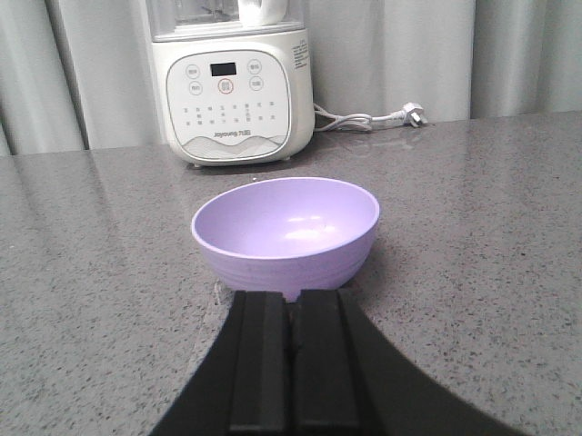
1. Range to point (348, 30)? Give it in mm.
691
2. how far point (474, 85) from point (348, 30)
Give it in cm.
22.3
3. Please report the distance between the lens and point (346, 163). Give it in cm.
58.3
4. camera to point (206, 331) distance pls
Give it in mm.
297
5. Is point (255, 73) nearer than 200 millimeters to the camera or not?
no
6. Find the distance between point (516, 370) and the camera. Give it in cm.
24.6
